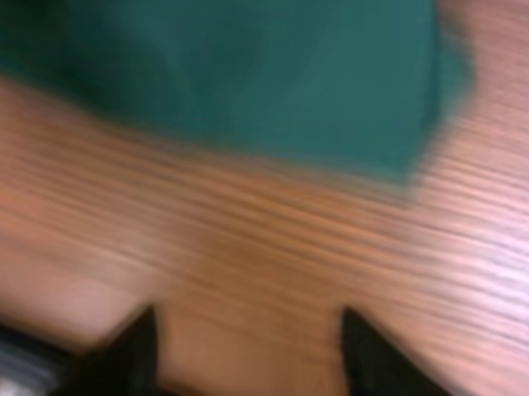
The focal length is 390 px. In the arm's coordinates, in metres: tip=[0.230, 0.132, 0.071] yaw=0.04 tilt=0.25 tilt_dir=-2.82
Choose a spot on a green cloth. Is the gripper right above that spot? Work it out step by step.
Green cloth: pixel (282, 58)
Going straight down, the gripper lands at: (308, 167)
Error right in the picture ≈ -0.011 m
Error up in the picture ≈ 0.044 m
Picture right, in the arm's axes = (cos(yaw), sin(yaw)) = (cos(0.04), sin(0.04)) = (0.999, 0.040)
Picture up, in the arm's axes = (-sin(yaw), cos(yaw)) = (-0.040, 0.999)
Move = error right × picture right + error up × picture up = -0.011 × (0.999, 0.040) + 0.044 × (-0.040, 0.999) = (-0.013, 0.044) m
Goal = tip + move = (0.230, 0.132) + (-0.013, 0.044) = (0.217, 0.176) m
Length of the move = √((-0.013)² + 0.044²) = 0.046 m
Lined up (within 0.02 m)? 0.046 ≥ 0.02, so no
